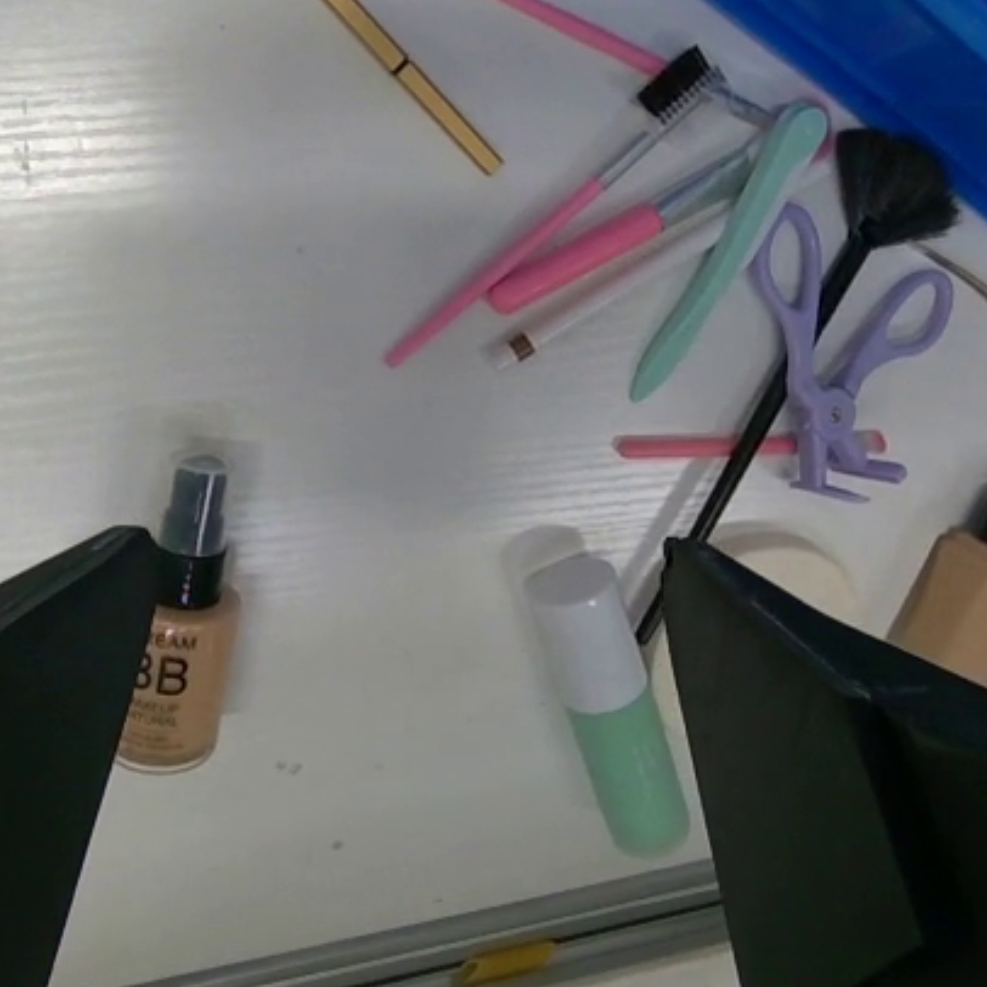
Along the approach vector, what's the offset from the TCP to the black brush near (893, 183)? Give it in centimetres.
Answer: About 18.8 centimetres, forward only.
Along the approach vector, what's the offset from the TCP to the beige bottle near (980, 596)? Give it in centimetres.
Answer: About 10.0 centimetres, forward only.
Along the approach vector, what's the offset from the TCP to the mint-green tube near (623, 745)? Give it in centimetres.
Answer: About 5.0 centimetres, forward only.
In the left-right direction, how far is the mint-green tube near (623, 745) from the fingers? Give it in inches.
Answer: 2.7 inches right.
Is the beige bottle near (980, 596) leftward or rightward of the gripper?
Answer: Right, as far as I can tell.
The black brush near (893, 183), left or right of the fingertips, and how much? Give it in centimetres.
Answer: It comes to 15.4 centimetres right.
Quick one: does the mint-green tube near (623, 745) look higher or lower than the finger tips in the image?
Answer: In the image, the mint-green tube near (623, 745) appears lower than the finger tips.
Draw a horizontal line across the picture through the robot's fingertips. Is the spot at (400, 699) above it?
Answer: No.
